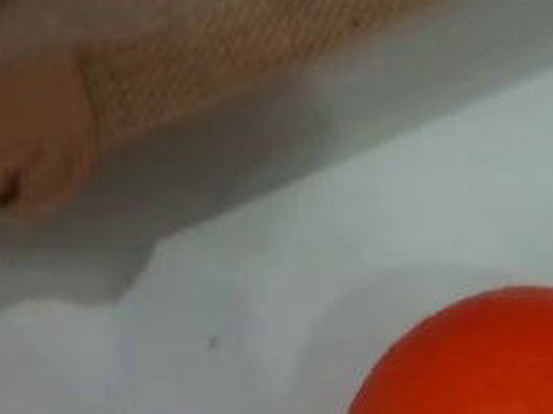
lens-to-point x=258, y=198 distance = 312 mm
dist point x=235, y=188 to point x=258, y=198 = 7 mm
dist point x=92, y=377 to point x=325, y=387 = 55 mm
lens-to-point x=325, y=387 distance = 290 mm
